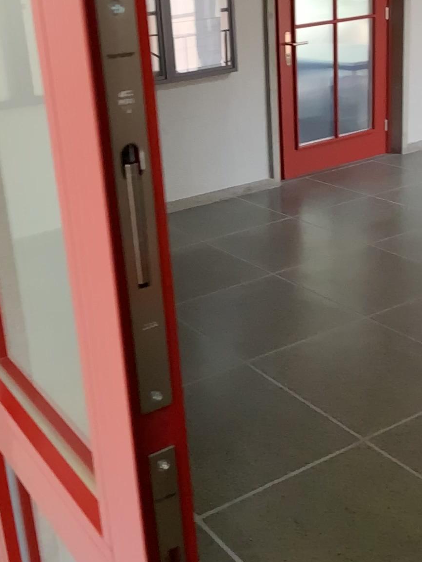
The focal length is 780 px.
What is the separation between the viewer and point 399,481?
252 cm

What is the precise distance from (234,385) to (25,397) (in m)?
2.18

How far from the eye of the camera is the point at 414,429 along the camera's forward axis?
277cm

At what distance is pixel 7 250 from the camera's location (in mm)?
1133

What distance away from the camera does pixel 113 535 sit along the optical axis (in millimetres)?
671

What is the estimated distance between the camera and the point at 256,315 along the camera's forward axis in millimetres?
3685

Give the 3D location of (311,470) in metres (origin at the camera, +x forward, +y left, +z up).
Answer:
(2.60, -0.32, -0.61)

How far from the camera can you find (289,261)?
4.31 meters

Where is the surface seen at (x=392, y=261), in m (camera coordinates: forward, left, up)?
(4.22, -0.97, 0.11)

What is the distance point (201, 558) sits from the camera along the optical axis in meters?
2.26

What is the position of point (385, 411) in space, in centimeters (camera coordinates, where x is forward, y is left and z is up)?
(289, -62, -47)

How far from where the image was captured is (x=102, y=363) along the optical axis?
2.01 ft

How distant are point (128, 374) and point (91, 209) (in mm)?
136

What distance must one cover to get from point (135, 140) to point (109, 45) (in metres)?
0.07

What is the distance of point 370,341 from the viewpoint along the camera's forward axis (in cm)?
338
